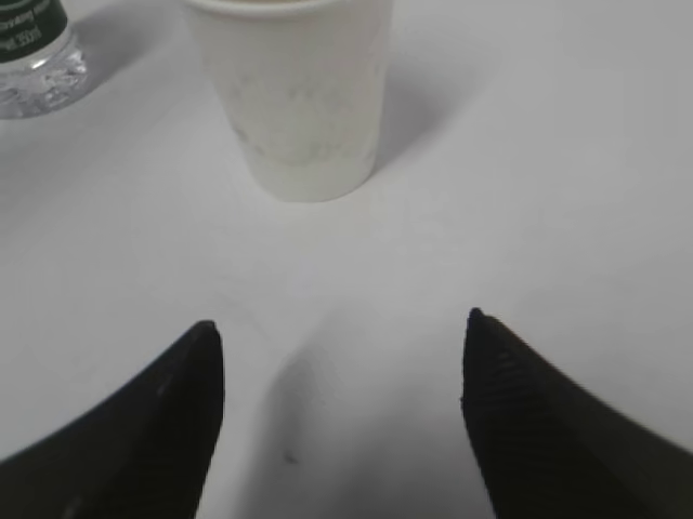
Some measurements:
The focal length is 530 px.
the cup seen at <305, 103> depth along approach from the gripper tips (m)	0.063
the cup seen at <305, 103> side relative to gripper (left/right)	left
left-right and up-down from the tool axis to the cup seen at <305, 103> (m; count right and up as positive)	-0.010, 0.045
